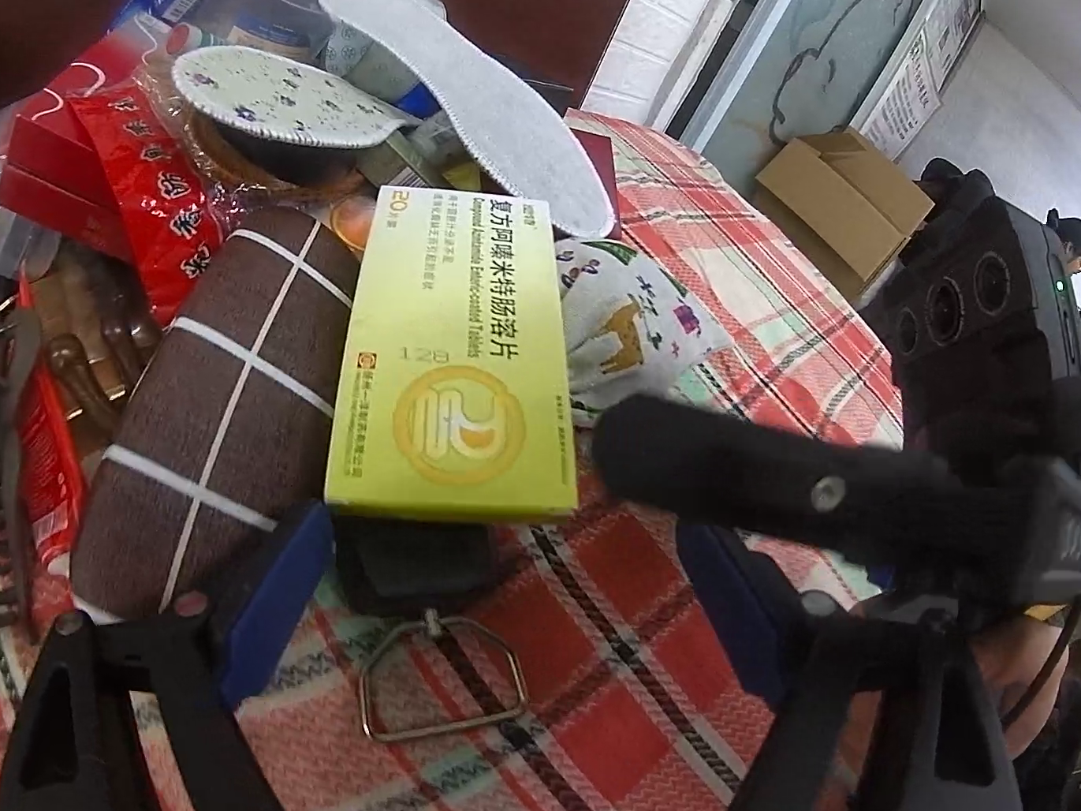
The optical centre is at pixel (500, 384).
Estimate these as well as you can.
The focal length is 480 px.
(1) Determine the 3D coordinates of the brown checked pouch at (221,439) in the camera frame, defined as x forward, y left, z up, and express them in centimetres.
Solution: [10.5, 7.1, -1.7]
